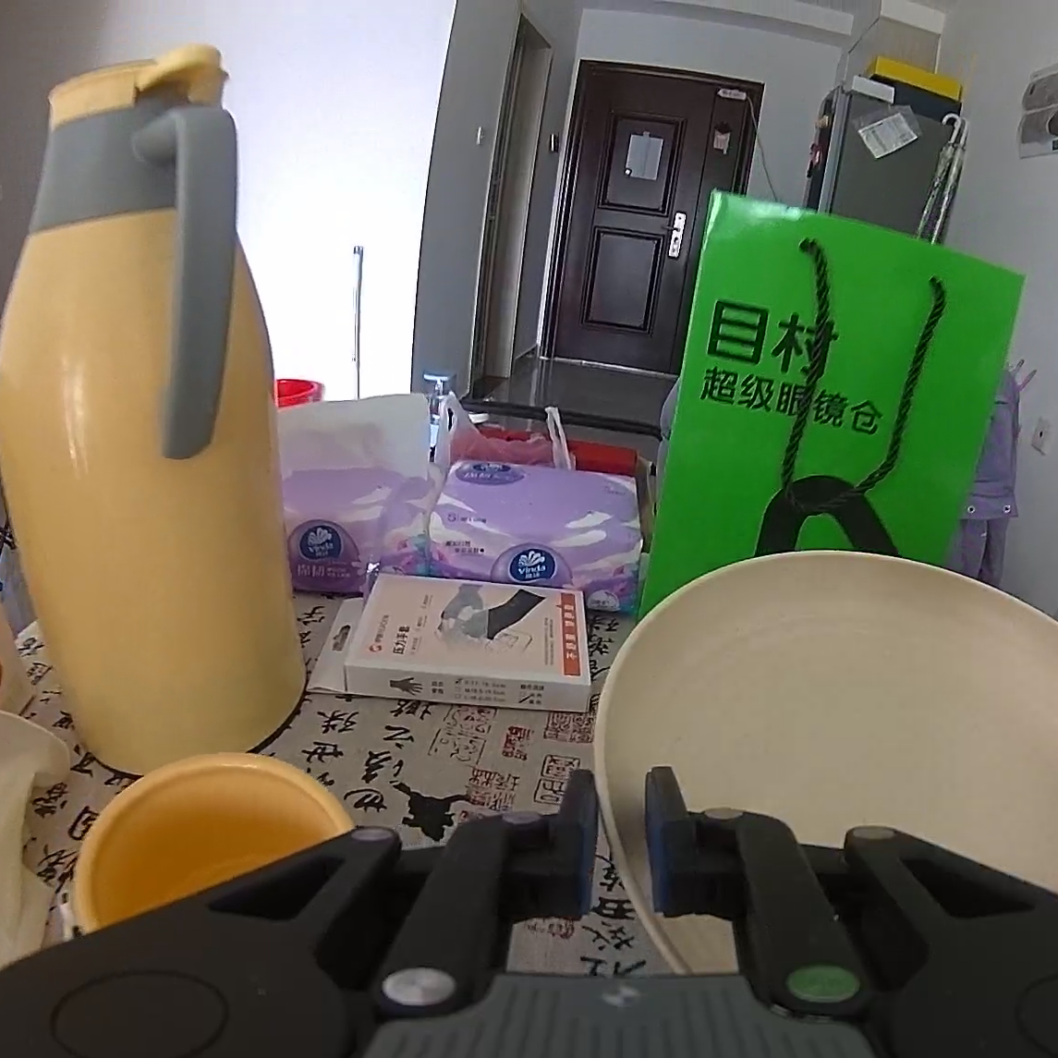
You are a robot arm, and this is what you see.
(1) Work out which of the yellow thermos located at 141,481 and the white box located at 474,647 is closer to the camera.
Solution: In the depth comparison of the yellow thermos located at 141,481 and the white box located at 474,647, the closer one is the yellow thermos.
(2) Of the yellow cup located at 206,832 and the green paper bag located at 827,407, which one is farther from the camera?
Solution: Of the green paper bag located at 827,407 and the yellow cup located at 206,832, the more remote from the camera is the green paper bag.
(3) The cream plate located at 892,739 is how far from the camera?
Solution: The distance between the lens and the cream plate located at 892,739 is 21.6 centimetres.
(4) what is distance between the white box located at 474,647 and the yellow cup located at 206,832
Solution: Measured in 3D, the distance from the white box located at 474,647 to the yellow cup located at 206,832 is 18.6 centimetres.
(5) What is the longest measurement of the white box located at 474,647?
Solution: At full length, the white box located at 474,647 measures close to 13.0 centimetres.
